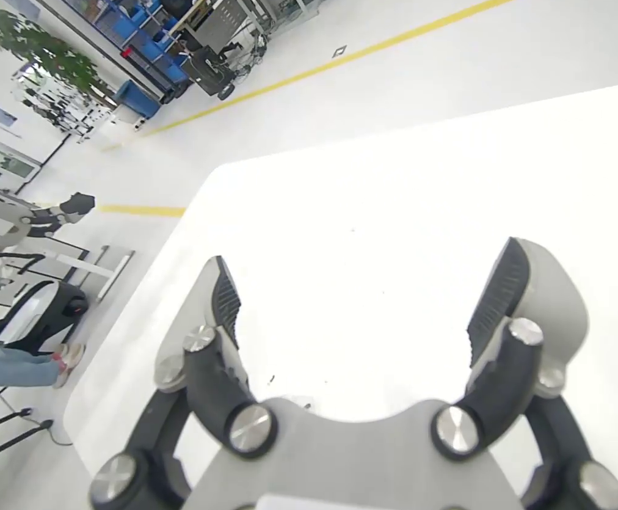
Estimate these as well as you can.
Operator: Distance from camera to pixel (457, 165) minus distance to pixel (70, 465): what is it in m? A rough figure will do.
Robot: approx. -1.6 m
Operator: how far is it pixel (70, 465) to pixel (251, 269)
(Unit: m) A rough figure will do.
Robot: approx. 2.2 m
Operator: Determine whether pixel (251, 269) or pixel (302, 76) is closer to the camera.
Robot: pixel (251, 269)
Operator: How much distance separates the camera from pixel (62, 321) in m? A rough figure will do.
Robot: approx. 2.6 m
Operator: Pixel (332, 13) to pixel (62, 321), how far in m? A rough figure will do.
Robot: approx. 3.8 m
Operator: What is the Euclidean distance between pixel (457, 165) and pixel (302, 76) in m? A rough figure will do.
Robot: approx. 2.7 m
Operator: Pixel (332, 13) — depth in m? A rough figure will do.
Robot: approx. 2.7 m
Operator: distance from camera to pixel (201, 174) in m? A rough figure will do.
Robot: approx. 2.8 m
